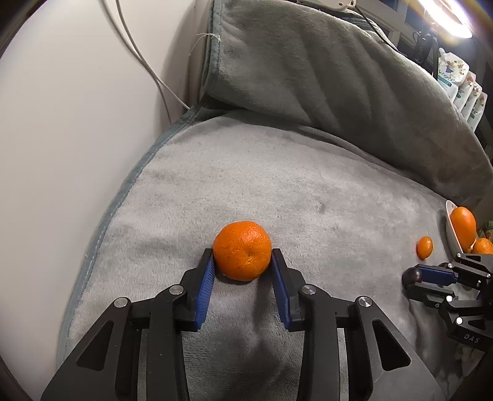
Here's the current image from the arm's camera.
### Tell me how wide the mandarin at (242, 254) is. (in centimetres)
3.5 centimetres

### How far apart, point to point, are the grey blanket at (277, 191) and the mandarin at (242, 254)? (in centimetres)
8.6 centimetres

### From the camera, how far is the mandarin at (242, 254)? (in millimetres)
101 millimetres

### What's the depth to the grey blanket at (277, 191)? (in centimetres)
17.0 centimetres

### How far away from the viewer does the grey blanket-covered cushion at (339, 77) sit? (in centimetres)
18.3 centimetres

